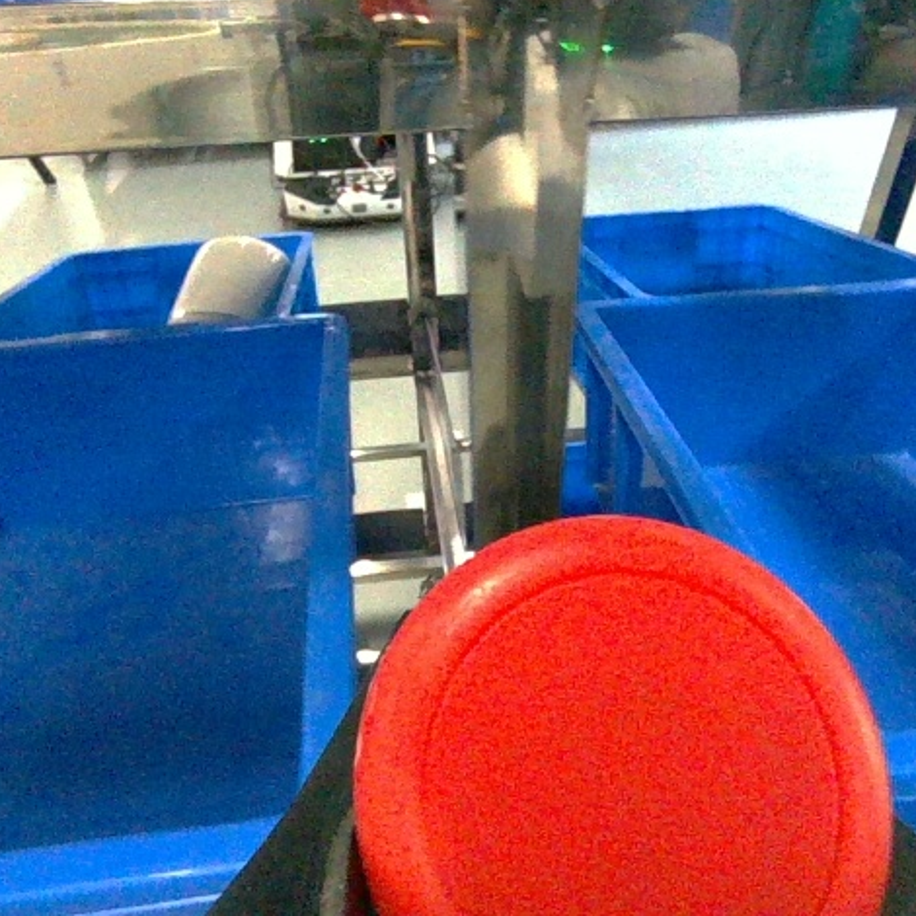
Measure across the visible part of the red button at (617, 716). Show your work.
Real span ≈ 4.1 cm
Opposite edges: (361, 716), (874, 716)
Span in the image = 874 − 361 = 513 px
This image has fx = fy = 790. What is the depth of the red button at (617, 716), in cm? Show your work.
Distance = focal length × real span / span in the image = 790 × 4.1 / 513 = 6.3 cm
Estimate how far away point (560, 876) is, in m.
0.059
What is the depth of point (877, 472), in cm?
73.7
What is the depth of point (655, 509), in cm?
51.9
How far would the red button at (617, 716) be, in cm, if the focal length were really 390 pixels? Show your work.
Distance = focal length × real span / span in the image = 390 × 4.1 / 513 = 3.1 cm
